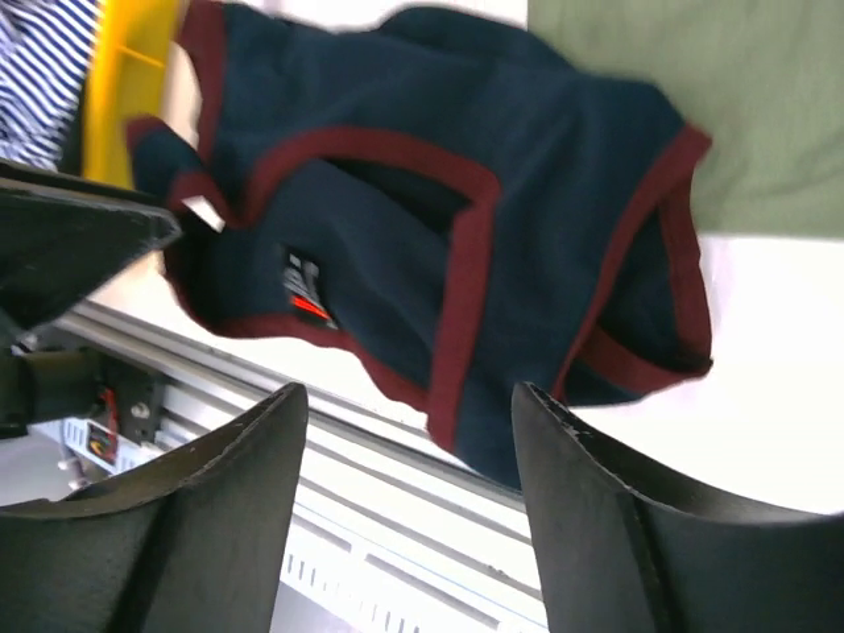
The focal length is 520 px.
In the gripper's forward direction, the gap from the tips to the yellow bin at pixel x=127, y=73 measures 0.324m.
Taken left-right from the claw, the yellow bin is located 0.225m to the left.
